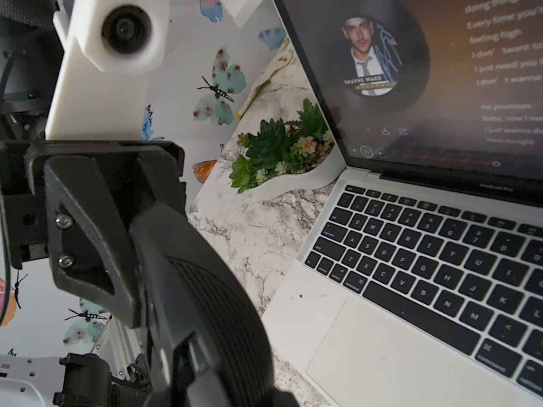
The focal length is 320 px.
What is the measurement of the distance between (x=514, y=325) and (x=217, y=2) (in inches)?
26.54

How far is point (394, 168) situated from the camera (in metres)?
0.36

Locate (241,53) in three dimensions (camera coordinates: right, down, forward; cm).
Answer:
(-7.2, -29.9, 71.2)

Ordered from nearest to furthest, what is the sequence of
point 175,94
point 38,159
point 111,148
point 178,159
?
point 38,159, point 111,148, point 178,159, point 175,94

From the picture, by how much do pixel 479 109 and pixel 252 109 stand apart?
44.7cm

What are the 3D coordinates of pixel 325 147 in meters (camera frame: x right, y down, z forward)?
(0.059, -0.060, 0.405)

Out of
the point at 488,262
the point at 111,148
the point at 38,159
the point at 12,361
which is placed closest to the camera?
the point at 38,159

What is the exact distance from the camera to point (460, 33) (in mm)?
231

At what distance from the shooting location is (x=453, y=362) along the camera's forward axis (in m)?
0.25

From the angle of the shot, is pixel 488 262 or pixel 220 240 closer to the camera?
pixel 488 262

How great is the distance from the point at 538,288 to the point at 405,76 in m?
0.17

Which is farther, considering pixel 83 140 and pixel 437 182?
pixel 437 182

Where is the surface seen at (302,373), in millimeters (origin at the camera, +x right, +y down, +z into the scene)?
(29, 159, 316)

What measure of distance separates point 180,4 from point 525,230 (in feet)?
2.07

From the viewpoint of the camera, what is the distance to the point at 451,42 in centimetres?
23.8

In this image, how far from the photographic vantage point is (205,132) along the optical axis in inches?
27.75

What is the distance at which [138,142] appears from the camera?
0.16 m

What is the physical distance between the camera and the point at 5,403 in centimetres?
27.7

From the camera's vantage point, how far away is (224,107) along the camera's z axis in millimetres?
717

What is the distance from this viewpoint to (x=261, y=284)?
0.42m

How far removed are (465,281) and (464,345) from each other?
0.05 meters

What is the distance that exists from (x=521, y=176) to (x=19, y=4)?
34.2 centimetres

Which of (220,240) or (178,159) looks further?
(220,240)
